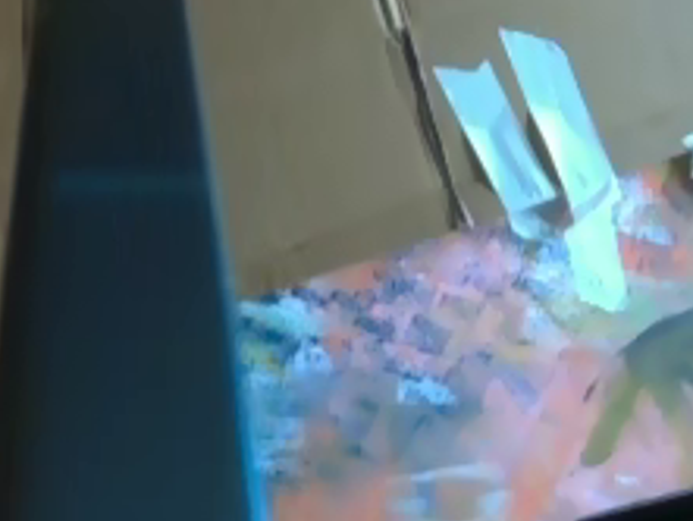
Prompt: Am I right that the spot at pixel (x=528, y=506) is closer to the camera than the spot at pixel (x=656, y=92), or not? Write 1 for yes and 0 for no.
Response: 0

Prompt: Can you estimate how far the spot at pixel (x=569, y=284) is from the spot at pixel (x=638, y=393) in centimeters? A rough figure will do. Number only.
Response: 17

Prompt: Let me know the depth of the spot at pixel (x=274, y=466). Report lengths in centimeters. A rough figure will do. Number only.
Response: 119

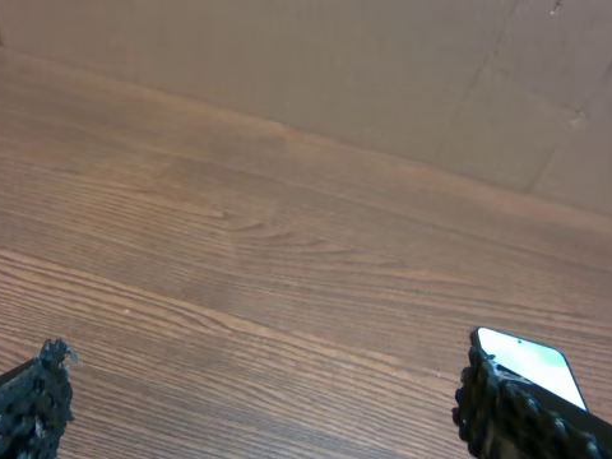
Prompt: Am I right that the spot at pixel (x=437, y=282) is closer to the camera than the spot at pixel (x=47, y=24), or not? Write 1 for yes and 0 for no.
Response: 1

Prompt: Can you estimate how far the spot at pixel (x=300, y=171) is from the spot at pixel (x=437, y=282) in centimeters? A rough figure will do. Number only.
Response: 21

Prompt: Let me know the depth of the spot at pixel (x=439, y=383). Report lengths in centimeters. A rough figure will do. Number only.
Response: 31

